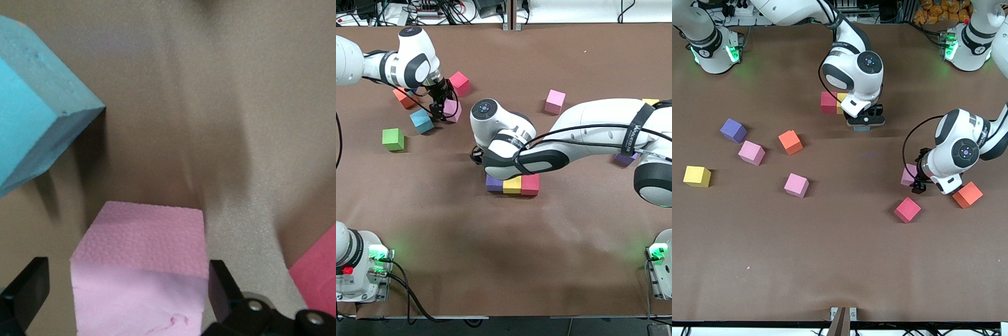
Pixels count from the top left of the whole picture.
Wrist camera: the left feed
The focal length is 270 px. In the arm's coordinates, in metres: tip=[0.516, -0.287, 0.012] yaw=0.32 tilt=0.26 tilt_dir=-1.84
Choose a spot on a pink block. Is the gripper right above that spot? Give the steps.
Pink block: at (140, 273)
Where the gripper would land: (129, 273)
Gap right in the image ≈ 0.015 m
Gap up in the image ≈ 0.034 m
Image right, in the arm's axes = (cos(yaw), sin(yaw)) = (cos(0.32), sin(0.32)) = (0.949, 0.315)
Image up, in the arm's axes = (-sin(yaw), cos(yaw)) = (-0.315, 0.949)
Move = gap right × image right + gap up × image up = 0.015 × (0.949, 0.315) + 0.034 × (-0.315, 0.949) = (0.004, 0.037) m
Goal = tip + move = (0.516, -0.287) + (0.004, 0.037) = (0.520, -0.250) m
Length of the move = √(0.004² + 0.037²) = 0.037 m
Lined up (within 0.02 m)? 0.037 ≥ 0.02, so no
